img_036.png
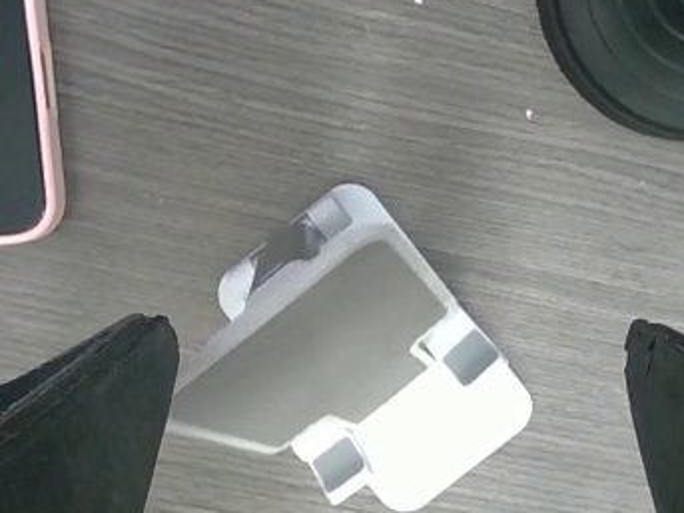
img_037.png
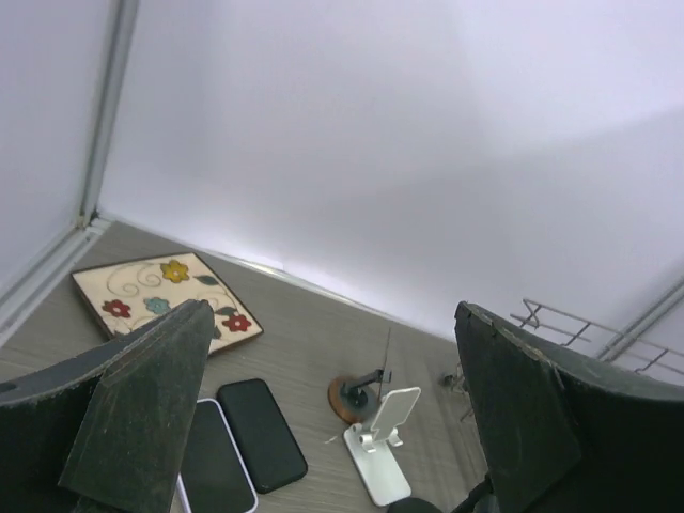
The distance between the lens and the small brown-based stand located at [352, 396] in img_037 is 65cm.
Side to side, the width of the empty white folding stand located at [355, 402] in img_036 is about 7cm.
